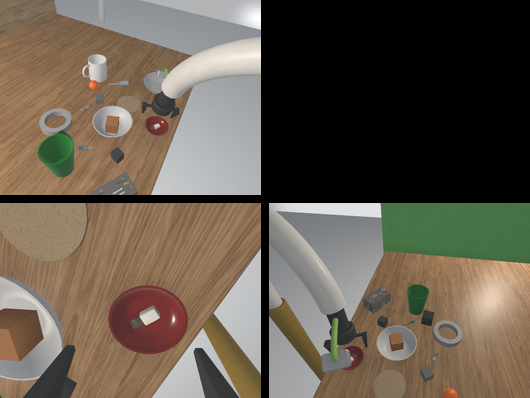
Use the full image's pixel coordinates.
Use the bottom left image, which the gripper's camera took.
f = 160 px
For the coaster @ <40, 215> versus the bowl @ <153, 332>, the deeper object is the bowl.
Seen from the camera, the spot at <156, 209> lies at a depth of 15.1 centimetres.
Compared with the block @ <8, 334>, the spot at <66, 336> is farther from the lens by 5.4 centimetres.
From the camera's viewpoint, the closer of the spot at <56, 336> and the spot at <181, 395> is the spot at <56, 336>.
Between the spot at <220, 319> and the plug @ <145, 317>, the lens is nearest to the plug @ <145, 317>.
